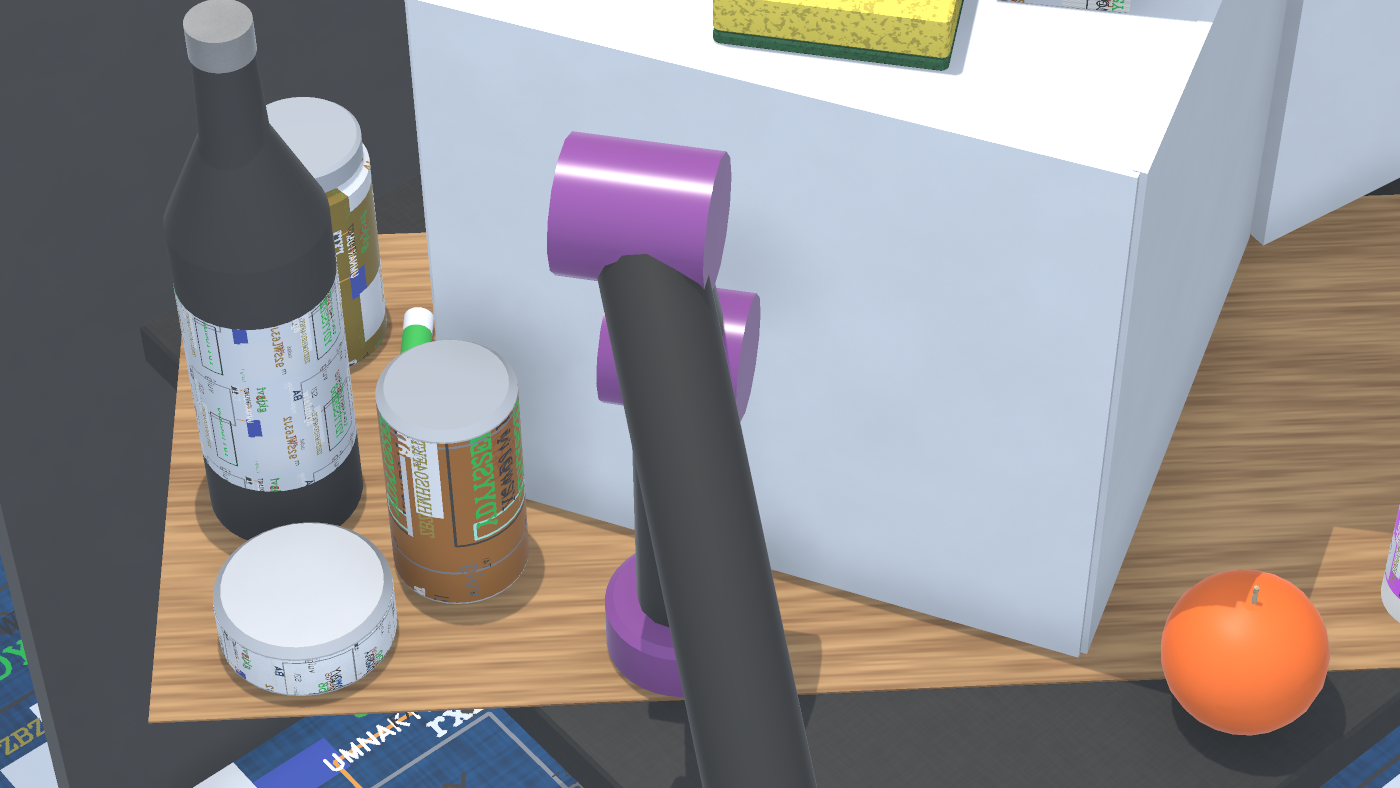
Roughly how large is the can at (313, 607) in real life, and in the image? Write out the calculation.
True size ≈ 8.4 cm
Edge pixels: (216, 620), (394, 597)
Apparent size = sqrt((394 - 216)^2 + (620 - 597)^2) = 179 px
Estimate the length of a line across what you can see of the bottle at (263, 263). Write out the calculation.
True size ≈ 7.4 cm
Edge pixels: (172, 278), (334, 253)
Apparent size = sqrt((334 - 172)^2 + (278 - 253)^2) = 164 px
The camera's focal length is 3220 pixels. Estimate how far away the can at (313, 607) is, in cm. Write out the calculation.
Distance = focal length * true size / apparent size = 3220 * 8.4 / 179 = 151.1 cm
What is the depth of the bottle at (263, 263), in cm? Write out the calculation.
Distance = focal length * true size / apparent size = 3220 * 7.4 / 164 = 145.3 cm
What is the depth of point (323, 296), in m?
1.49
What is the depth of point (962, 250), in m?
1.37
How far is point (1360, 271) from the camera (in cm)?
171.1
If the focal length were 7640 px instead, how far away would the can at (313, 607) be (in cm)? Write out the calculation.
Distance = focal length * true size / apparent size = 7640 * 8.4 / 179 = 358.5 cm
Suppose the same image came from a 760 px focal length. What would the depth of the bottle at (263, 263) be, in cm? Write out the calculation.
Distance = focal length * true size / apparent size = 760 * 7.4 / 164 = 34.3 cm
